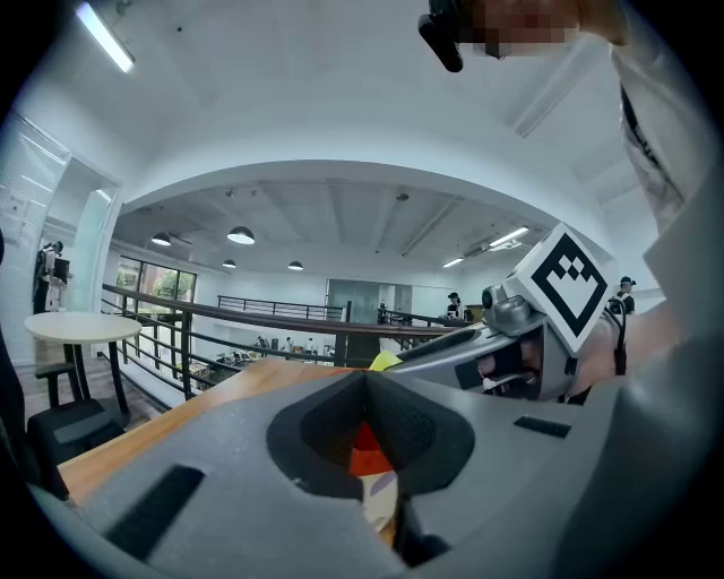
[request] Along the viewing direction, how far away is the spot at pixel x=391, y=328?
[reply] 1.04m
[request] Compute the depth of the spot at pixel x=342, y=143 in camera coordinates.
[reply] 1.10m
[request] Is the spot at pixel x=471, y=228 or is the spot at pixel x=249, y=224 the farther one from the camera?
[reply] The spot at pixel x=249, y=224
